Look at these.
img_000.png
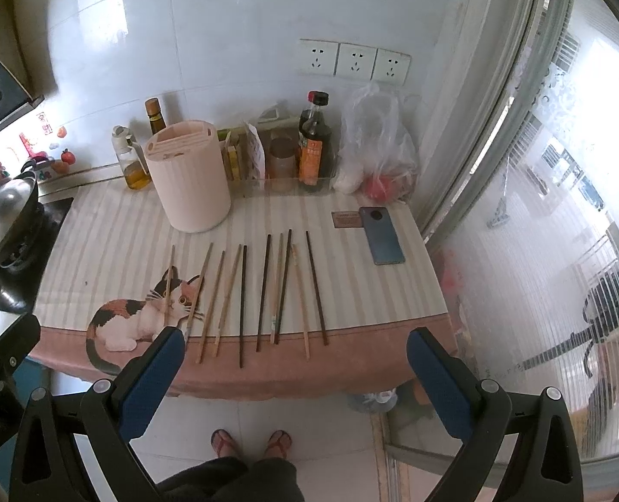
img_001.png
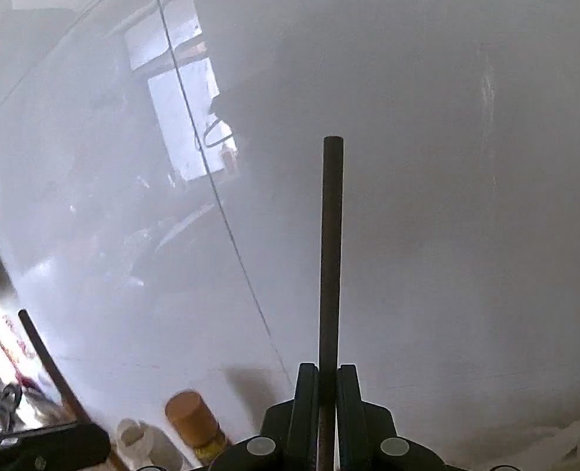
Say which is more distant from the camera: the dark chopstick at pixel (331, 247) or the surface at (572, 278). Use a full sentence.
In terms of distance to the camera, between the dark chopstick at pixel (331, 247) and the surface at (572, 278) the larger belongs to the surface at (572, 278).
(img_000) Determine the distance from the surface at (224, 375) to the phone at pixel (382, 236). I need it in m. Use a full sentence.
The actual distance between the surface at (224, 375) and the phone at pixel (382, 236) is close to 0.436 m.
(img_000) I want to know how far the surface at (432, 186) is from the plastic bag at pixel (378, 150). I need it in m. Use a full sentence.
The 3D distance between the surface at (432, 186) and the plastic bag at pixel (378, 150) comes to 0.213 m.
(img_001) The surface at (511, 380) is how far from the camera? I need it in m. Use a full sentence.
The depth at the surface at (511, 380) is 0.186 m.
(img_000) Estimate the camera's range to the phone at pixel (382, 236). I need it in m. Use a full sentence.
The distance from the camera to the phone at pixel (382, 236) is 0.588 m.
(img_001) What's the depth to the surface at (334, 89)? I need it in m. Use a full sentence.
The surface at (334, 89) is at a depth of 0.163 m.
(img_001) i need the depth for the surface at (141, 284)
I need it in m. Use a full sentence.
In camera coordinates, the surface at (141, 284) has a depth of 0.263 m.
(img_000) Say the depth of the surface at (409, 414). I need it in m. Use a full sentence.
The camera's distance to the surface at (409, 414) comes out to 0.816 m.
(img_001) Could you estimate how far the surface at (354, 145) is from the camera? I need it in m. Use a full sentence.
The camera's distance to the surface at (354, 145) comes out to 0.170 m.
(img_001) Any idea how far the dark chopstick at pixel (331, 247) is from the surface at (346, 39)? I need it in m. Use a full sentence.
The estimated distance from the surface at (346, 39) to the dark chopstick at pixel (331, 247) is 0.104 m.
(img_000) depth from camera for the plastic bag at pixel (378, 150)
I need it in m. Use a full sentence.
The plastic bag at pixel (378, 150) sits 0.538 m from the camera.
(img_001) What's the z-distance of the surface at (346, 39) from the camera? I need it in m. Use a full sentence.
The depth of the surface at (346, 39) is 0.151 m.
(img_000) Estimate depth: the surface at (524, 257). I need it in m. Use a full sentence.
The depth at the surface at (524, 257) is 0.409 m.
